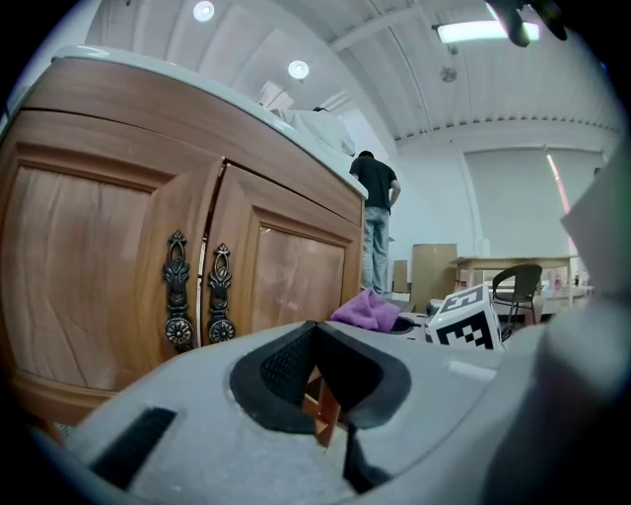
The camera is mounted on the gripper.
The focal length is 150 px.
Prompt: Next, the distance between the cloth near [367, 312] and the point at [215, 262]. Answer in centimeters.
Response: 20.7cm.

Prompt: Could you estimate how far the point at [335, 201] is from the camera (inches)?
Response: 10.2in.

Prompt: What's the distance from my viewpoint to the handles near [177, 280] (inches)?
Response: 3.6in.

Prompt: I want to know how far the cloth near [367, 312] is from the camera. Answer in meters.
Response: 0.209m.

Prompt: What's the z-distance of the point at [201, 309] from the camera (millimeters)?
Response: 106mm.

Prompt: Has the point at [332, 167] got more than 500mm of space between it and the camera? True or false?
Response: False.

